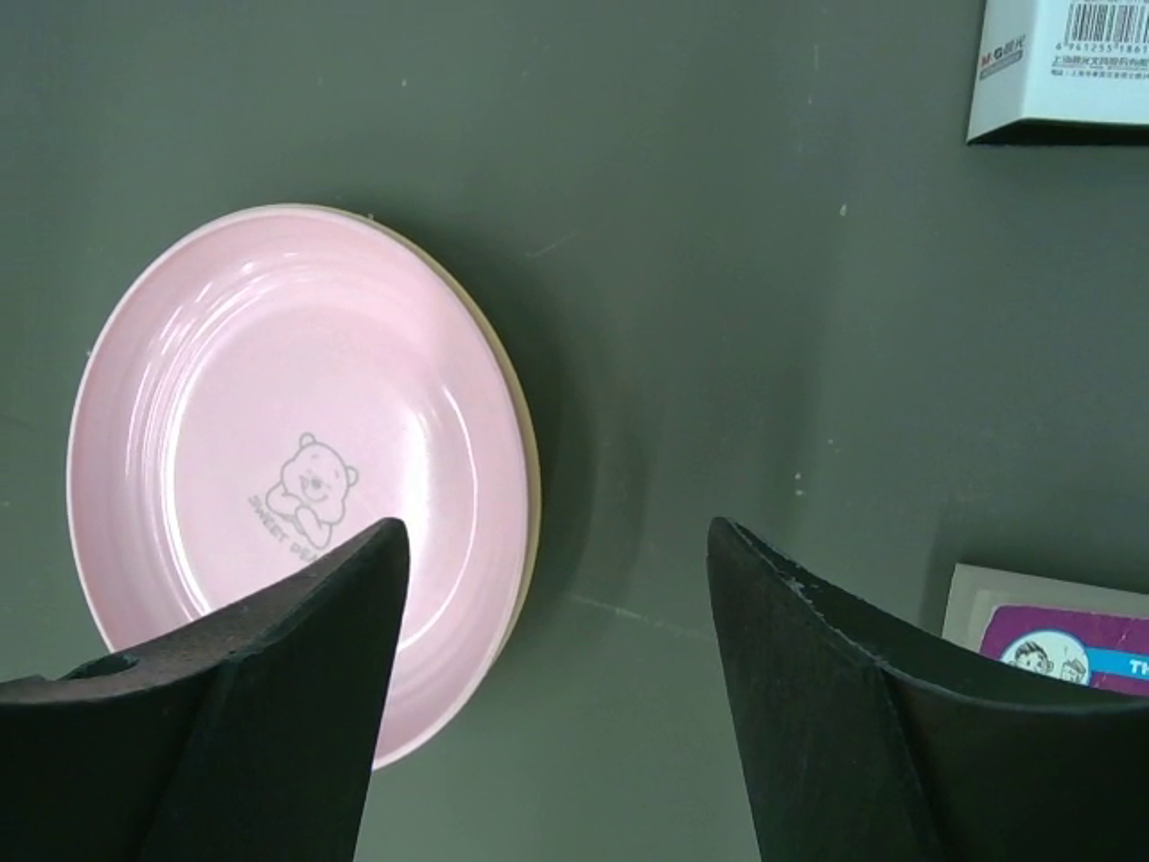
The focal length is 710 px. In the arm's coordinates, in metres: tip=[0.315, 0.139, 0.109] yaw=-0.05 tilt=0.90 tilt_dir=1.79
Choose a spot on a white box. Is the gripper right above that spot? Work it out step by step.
White box: pixel (1063, 63)
Where the gripper would land: (646, 492)
Error right in the image ≈ 0.113 m
Error up in the image ≈ 0.116 m
Image right, in the arm's axes = (cos(yaw), sin(yaw)) = (cos(-0.05), sin(-0.05)) = (0.999, -0.050)
Image up, in the arm's axes = (-sin(yaw), cos(yaw)) = (0.050, 0.999)
Move = error right · image right + error up · image up = 0.113 · (0.999, -0.050) + 0.116 · (0.050, 0.999) = (0.119, 0.110) m
Target = tip + move = (0.315, 0.139) + (0.119, 0.110) = (0.434, 0.249) m
Distance to move = √(0.119² + 0.110²) = 0.162 m
Lined up (within 0.02 m)? 0.162 ≥ 0.02, so no
